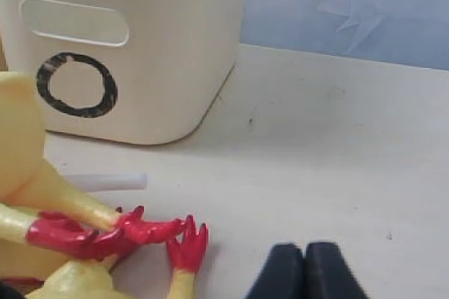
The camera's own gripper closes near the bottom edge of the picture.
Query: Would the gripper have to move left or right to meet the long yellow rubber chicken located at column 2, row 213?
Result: left
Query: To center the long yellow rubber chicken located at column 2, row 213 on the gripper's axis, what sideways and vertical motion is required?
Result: left: 15.0 centimeters and down: 7.3 centimeters
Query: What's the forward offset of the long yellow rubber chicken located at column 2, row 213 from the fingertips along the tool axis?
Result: about 16.6 centimeters
